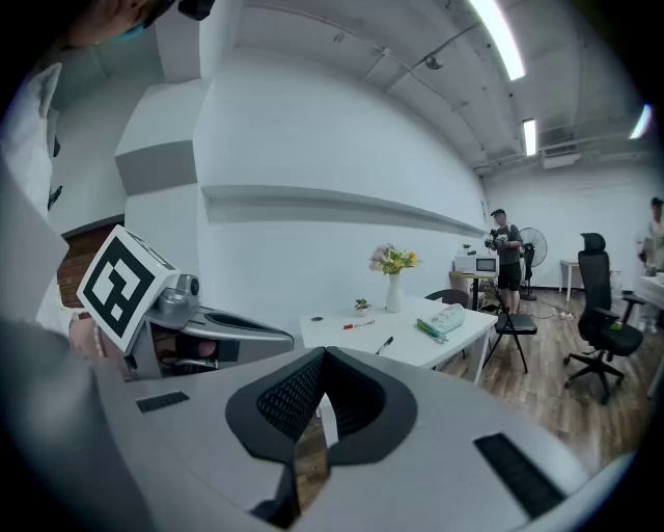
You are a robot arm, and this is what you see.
Prompt: From where this photo was taken, how far away is point (385, 278), in m?
Response: 1.26 m

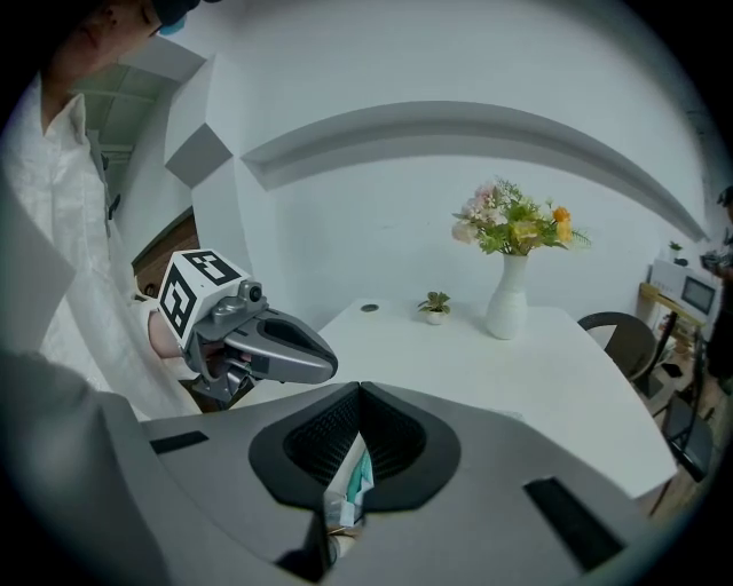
Prompt: From where this photo was taken, how far away is point (316, 354), in m?
Response: 0.16 m

